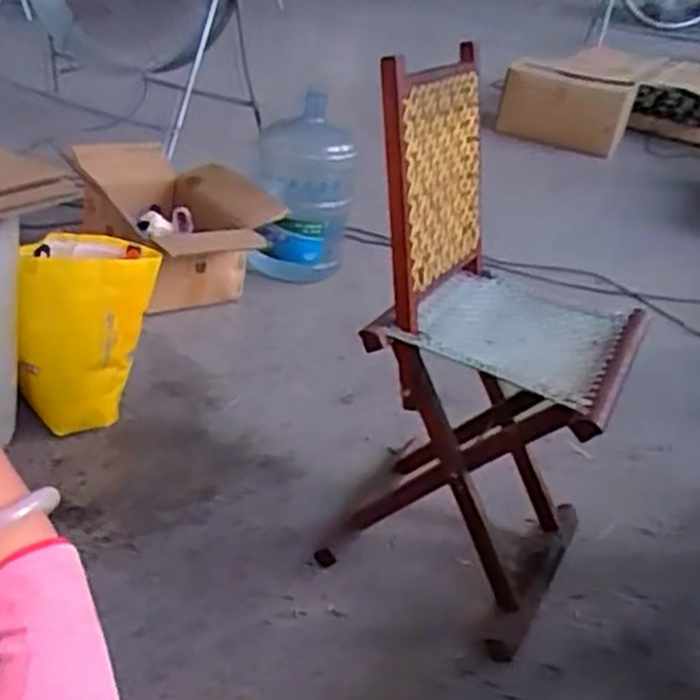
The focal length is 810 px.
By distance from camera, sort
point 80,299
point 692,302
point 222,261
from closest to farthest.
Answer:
point 80,299
point 222,261
point 692,302

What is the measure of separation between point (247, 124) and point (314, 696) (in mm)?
2170

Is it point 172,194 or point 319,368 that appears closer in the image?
point 319,368

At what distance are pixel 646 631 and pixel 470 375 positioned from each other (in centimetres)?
57.2

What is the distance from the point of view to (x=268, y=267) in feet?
6.817

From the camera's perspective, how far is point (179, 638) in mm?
1088

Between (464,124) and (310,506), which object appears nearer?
(464,124)

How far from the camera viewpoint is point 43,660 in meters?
0.305

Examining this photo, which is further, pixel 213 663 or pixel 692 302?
pixel 692 302

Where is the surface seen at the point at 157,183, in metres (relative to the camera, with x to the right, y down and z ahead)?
(-0.500, -0.432, 2.048)

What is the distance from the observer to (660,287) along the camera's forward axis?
2.348 metres

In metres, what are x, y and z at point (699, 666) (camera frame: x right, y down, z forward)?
(0.489, 0.443, 1.193)

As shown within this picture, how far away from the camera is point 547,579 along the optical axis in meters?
1.287

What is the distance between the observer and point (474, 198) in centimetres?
125.2

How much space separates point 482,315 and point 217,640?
1.963 ft

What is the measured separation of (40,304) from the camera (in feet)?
4.415

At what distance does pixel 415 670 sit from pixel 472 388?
0.662 metres

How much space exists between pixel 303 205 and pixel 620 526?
1027mm

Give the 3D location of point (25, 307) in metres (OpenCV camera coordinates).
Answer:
(-0.556, -0.073, 1.344)

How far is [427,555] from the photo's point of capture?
4.245 feet

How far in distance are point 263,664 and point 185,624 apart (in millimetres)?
121

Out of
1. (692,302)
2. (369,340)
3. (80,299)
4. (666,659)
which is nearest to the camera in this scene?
(369,340)

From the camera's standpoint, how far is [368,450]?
1.584 m
